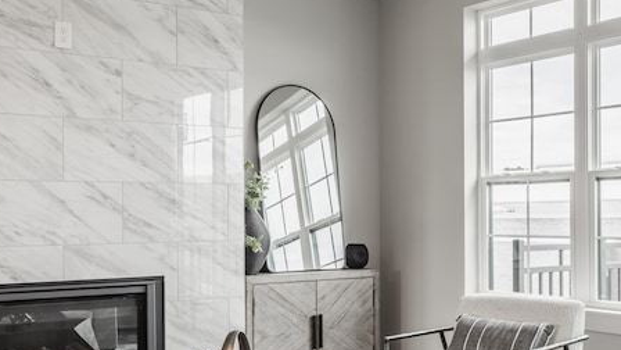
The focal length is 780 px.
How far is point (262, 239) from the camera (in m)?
4.594
